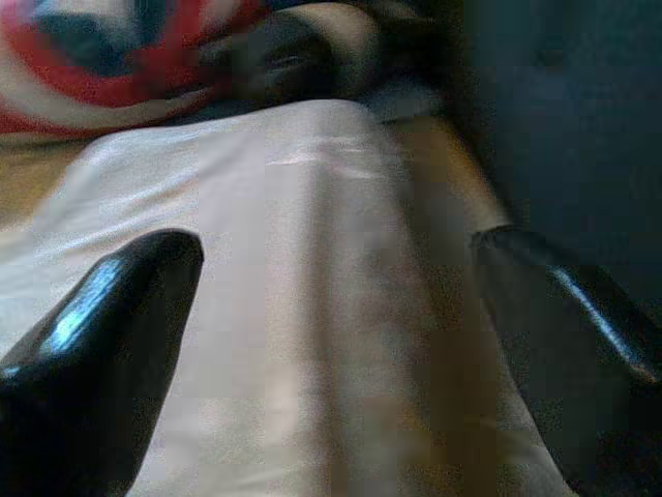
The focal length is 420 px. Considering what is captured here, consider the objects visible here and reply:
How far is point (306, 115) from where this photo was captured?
435 mm

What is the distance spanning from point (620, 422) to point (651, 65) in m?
0.291

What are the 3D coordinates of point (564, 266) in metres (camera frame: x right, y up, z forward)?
(0.041, -0.004, 0.073)

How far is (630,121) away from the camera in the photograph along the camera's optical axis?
280mm

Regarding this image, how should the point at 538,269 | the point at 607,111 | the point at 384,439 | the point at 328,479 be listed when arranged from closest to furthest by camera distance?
the point at 538,269 < the point at 328,479 < the point at 384,439 < the point at 607,111

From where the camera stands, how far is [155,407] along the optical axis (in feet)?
0.257

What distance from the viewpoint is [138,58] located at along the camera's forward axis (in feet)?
1.796

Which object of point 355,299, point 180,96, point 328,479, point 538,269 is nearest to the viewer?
point 538,269

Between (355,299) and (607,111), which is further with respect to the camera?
(607,111)

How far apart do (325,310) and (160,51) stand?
484 millimetres

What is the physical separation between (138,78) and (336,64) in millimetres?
270

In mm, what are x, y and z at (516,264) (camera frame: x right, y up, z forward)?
(38, -4, 84)

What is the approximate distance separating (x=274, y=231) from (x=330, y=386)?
0.134 meters

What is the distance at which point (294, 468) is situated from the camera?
0.172 metres

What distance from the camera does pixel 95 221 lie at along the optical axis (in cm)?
36.9

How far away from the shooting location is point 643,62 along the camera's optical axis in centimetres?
26.6

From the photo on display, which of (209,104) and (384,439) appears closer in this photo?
(384,439)

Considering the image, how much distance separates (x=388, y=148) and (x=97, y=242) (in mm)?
277

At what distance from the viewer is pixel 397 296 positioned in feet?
0.878

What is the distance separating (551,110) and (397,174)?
145 millimetres

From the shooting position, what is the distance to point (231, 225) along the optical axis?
1.066 ft

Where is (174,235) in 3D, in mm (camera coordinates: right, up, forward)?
(-33, 2, 88)
